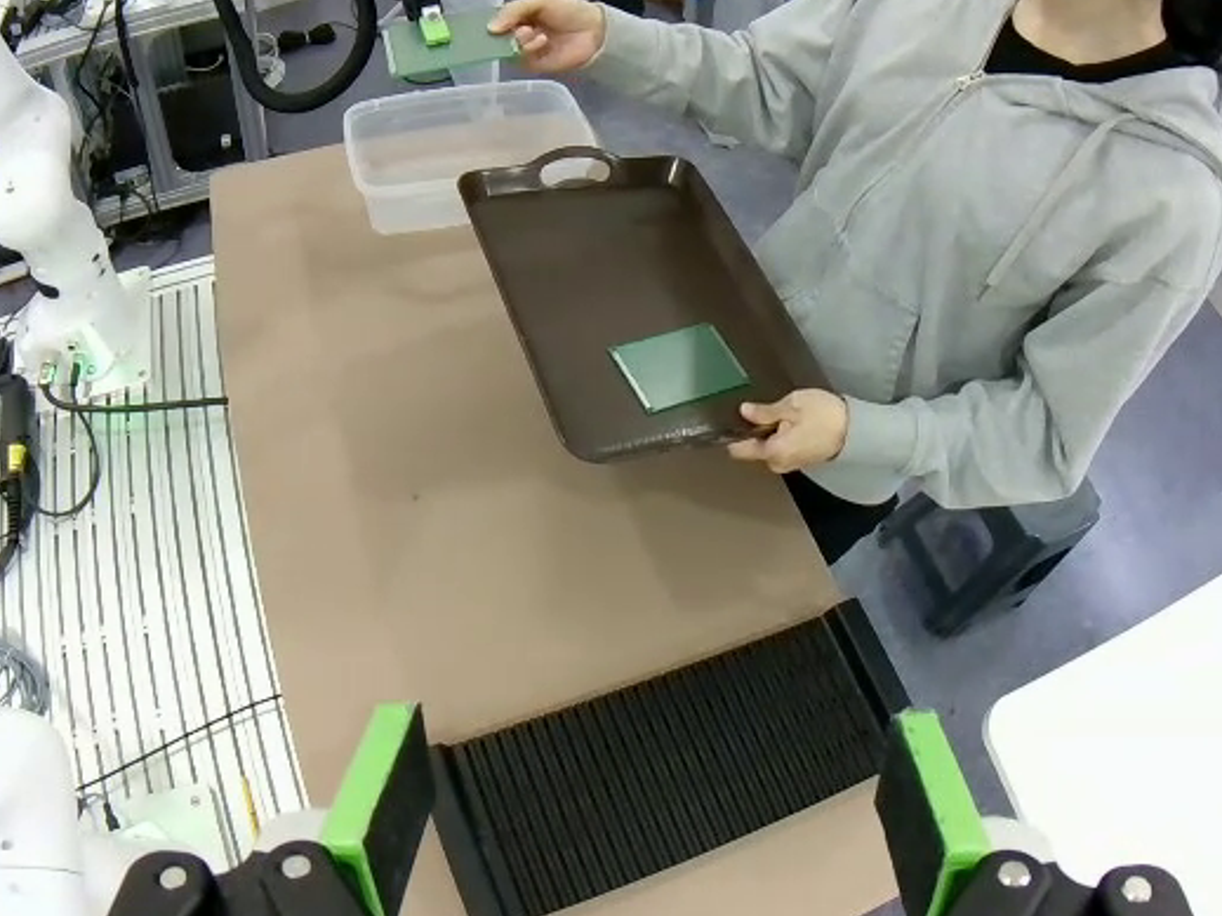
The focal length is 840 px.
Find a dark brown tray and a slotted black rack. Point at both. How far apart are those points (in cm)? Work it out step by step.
Dark brown tray: at (625, 255), depth: about 86.2 cm
Slotted black rack: at (566, 804), depth: about 73.9 cm
Gap across the image: about 53.8 cm
Depth gap = 86.2 - 73.9 = 12.3 cm
Total distance = sqrt(gap across the image^2 + depth gap^2) = sqrt(53.8^2 + 12.3^2) = 55.2 cm
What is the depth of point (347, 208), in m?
1.078
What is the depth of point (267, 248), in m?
1.023
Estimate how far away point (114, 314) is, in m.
1.006
